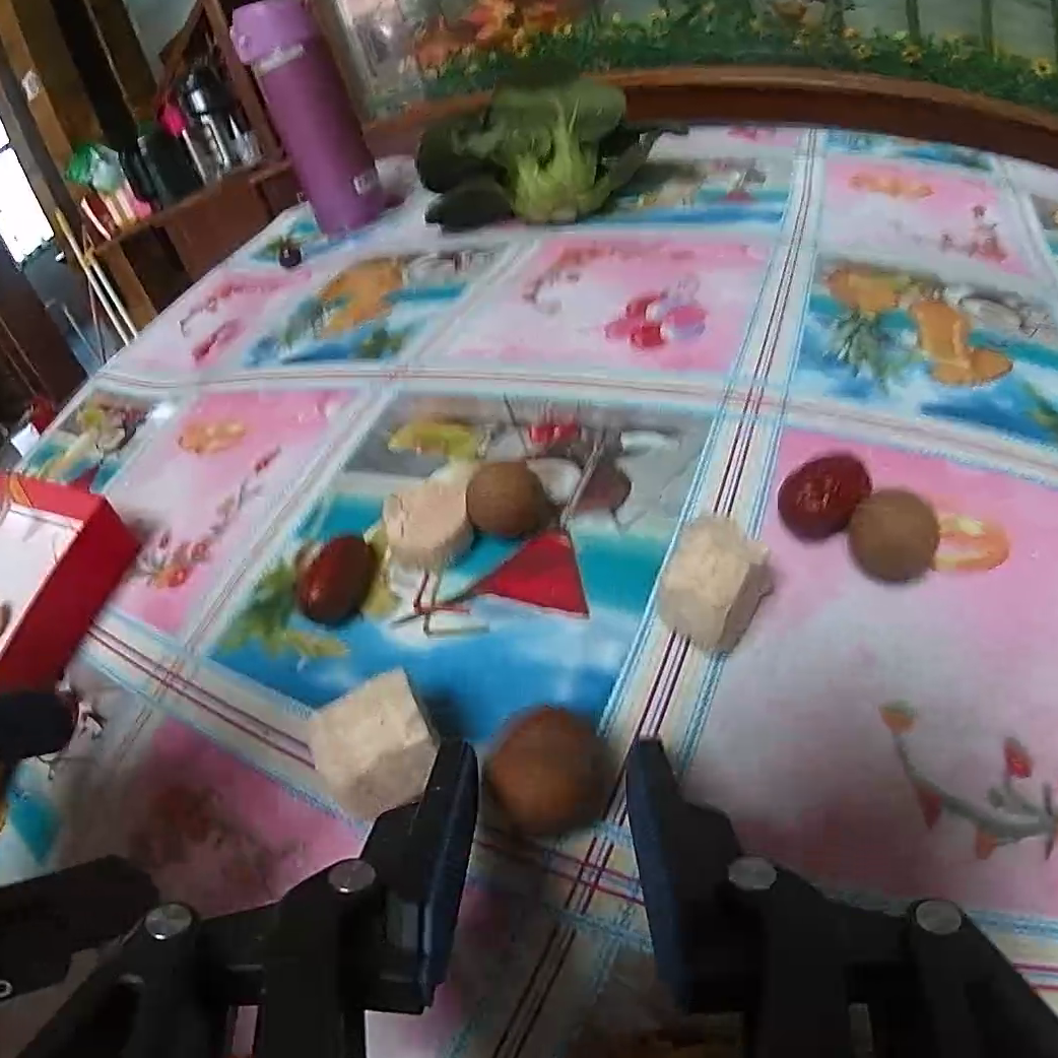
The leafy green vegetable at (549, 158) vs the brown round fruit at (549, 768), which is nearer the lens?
The brown round fruit, it seems.
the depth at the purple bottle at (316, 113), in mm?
Roughly 341mm from the viewpoint.
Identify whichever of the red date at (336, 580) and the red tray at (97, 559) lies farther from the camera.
The red tray is deeper.
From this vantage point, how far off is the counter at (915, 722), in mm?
119mm, roughly.
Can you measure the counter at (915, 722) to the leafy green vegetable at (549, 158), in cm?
My estimate is 32.8cm.
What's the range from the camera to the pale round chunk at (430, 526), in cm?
Roughly 16.7cm from the viewpoint.
